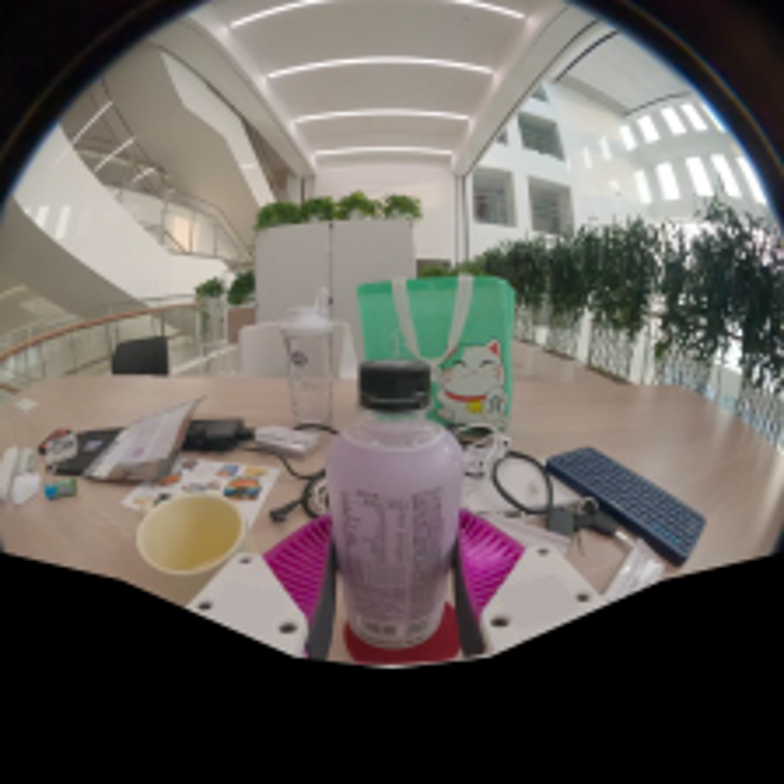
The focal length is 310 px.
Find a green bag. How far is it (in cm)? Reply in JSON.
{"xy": [463, 323], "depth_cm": 46.7}
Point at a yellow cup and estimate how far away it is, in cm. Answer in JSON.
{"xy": [187, 533], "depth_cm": 19.4}
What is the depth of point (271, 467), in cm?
40.4
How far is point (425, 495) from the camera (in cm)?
9.5
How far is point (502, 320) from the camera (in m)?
0.460
